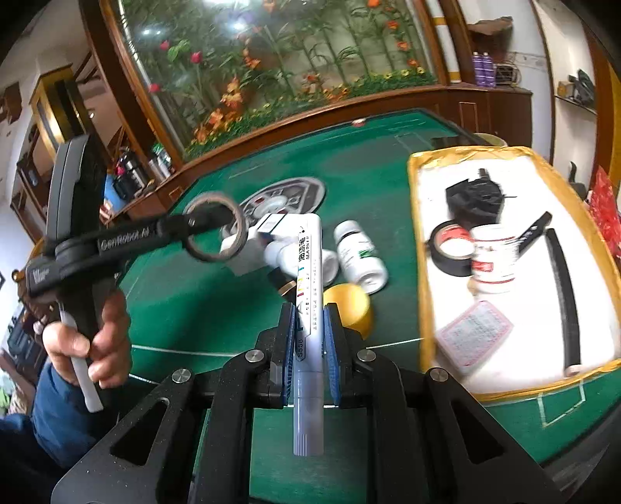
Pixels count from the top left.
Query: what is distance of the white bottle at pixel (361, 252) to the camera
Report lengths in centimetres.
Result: 20.2 centimetres, roughly.
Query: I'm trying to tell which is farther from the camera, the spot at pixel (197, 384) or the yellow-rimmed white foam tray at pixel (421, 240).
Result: That's the yellow-rimmed white foam tray at pixel (421, 240).
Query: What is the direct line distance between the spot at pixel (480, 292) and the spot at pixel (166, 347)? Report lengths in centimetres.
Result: I'd say 32.6 centimetres.
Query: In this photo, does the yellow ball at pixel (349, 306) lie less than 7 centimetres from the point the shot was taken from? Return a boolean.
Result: false
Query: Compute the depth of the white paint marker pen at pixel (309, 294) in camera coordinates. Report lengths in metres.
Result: 0.123 metres or so.
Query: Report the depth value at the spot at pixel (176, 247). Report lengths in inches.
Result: It's roughly 17.0 inches from the lens.
